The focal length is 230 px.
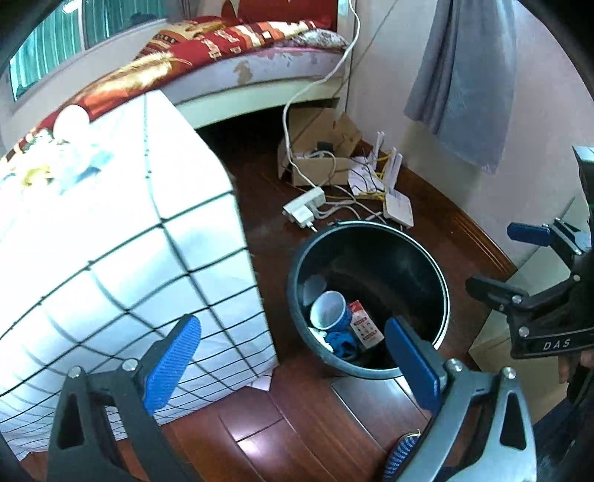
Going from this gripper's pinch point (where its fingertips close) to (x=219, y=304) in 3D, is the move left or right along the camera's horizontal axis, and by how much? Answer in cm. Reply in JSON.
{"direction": "left", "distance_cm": 5.1}

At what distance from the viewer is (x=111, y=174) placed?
0.385 ft

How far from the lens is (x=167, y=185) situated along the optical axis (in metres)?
0.100

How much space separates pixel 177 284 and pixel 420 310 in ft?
1.201

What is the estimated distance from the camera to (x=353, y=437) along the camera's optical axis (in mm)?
345

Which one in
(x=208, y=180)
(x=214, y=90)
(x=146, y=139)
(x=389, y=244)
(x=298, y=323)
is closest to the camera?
(x=208, y=180)

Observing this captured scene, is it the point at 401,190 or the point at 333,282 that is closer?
the point at 333,282

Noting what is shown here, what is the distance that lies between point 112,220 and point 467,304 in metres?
0.759

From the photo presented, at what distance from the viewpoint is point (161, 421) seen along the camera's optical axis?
0.280m

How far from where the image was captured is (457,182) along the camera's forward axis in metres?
0.598

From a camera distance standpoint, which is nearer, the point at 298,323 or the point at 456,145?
the point at 298,323

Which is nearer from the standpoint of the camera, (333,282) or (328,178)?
(333,282)

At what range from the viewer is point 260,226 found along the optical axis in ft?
2.237

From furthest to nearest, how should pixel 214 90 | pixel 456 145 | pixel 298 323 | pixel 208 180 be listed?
pixel 214 90
pixel 456 145
pixel 298 323
pixel 208 180

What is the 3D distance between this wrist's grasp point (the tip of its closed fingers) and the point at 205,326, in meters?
0.077

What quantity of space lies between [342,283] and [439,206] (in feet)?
1.784

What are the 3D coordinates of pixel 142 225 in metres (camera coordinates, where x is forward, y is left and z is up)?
(0.091, 0.071, 0.013)

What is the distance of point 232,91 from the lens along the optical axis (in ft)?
1.766

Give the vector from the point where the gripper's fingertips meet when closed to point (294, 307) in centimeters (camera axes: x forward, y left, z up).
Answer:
(14.1, -0.5, -3.1)

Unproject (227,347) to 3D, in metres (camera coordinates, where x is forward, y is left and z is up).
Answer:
(0.202, 0.062, -0.093)

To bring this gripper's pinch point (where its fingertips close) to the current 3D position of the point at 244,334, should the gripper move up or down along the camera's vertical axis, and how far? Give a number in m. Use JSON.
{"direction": "down", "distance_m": 0.041}

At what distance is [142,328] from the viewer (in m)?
0.125

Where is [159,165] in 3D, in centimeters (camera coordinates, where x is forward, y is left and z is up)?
(11.3, 7.9, 5.3)

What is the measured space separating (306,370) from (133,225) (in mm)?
453

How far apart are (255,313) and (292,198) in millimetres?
621

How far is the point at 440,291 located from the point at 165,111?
442 millimetres

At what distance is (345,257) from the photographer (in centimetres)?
40.7
